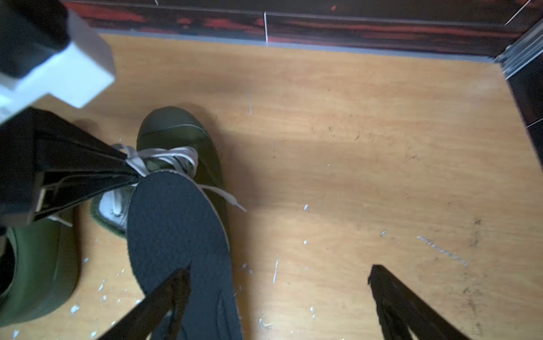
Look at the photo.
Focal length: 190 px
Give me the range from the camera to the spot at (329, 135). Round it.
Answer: In camera coordinates, the spot at (329, 135) has a depth of 32 centimeters.
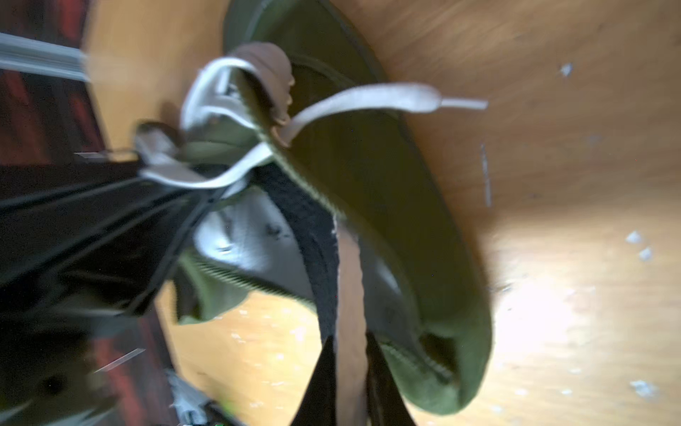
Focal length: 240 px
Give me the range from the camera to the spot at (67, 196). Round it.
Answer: In camera coordinates, the spot at (67, 196) has a depth of 8 centimeters.
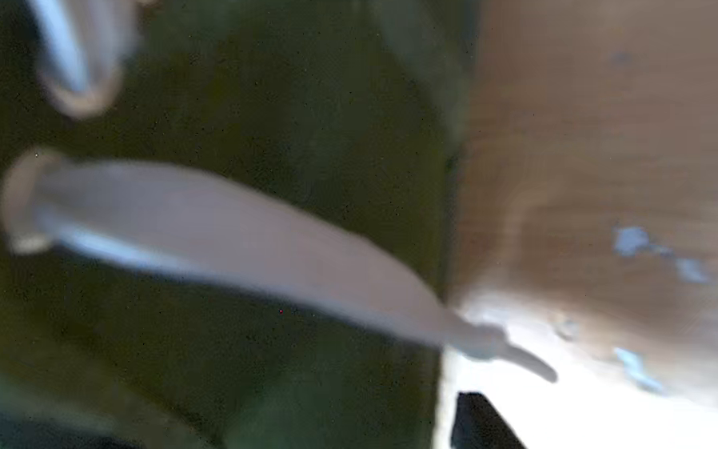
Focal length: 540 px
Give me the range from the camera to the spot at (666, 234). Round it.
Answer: In camera coordinates, the spot at (666, 234) has a depth of 11 centimeters.
